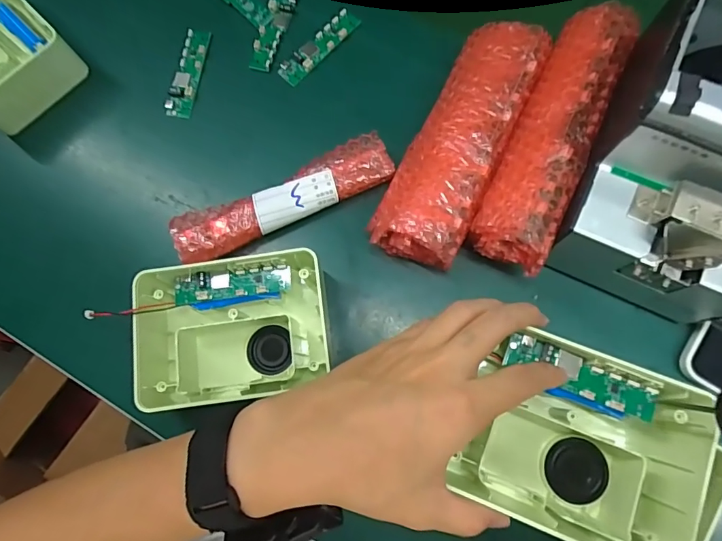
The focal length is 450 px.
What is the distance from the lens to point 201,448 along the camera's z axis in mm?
233

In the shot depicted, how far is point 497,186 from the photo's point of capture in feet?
1.087

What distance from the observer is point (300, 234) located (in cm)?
39.1

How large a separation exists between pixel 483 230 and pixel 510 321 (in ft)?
0.317

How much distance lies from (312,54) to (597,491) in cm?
42.0

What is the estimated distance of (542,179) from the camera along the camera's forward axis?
30.9 centimetres

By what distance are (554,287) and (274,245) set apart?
0.813 feet

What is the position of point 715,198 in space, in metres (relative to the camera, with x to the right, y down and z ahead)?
(0.214, -0.044, 0.269)

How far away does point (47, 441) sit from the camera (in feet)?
2.463

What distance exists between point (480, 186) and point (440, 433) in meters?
0.191

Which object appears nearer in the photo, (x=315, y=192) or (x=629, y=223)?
(x=629, y=223)

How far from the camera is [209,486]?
222 mm

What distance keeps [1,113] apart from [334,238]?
323 millimetres

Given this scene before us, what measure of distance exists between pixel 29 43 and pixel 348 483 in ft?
1.606

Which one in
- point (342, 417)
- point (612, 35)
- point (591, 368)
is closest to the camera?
point (342, 417)

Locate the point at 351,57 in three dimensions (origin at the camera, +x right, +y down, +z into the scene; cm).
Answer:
(-0.9, -20.7, 43.2)

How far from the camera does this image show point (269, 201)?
1.227 feet

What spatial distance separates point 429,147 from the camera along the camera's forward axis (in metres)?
0.352

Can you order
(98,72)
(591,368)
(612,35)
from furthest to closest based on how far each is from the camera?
(98,72) > (612,35) > (591,368)

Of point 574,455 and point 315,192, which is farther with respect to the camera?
point 315,192

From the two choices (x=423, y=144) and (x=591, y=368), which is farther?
(x=423, y=144)

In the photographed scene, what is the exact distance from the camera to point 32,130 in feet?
1.421

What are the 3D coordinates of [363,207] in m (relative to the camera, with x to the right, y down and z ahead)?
(0.002, -0.055, 0.389)
